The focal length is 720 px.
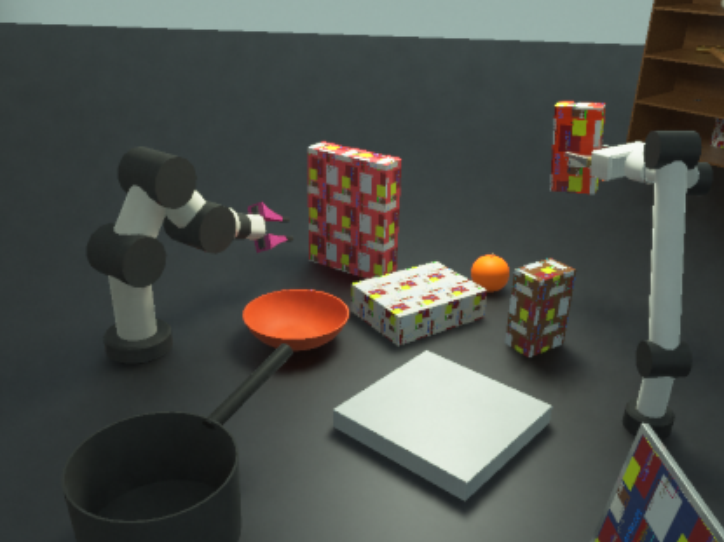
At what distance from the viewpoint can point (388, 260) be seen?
61.19 inches

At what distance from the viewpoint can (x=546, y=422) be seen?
110.7cm

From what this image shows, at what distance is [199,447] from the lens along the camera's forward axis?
948 mm

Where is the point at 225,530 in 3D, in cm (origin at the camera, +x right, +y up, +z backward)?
(-16.0, -30.6, -83.7)

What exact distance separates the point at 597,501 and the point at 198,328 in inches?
30.67

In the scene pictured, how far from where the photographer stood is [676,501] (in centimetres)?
71.6

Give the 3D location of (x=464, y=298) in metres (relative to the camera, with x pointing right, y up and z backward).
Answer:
(0.198, -0.053, -1.375)

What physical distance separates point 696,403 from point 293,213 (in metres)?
1.130

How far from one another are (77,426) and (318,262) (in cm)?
69.9

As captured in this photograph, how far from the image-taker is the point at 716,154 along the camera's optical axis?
257.2 centimetres

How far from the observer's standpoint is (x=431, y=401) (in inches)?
43.54

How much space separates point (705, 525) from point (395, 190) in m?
0.965

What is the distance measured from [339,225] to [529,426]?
685mm

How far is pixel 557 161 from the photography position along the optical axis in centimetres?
142.2

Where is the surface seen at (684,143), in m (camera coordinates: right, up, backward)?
(0.456, 0.180, -1.015)

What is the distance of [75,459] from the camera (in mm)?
860

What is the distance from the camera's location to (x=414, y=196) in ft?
6.876
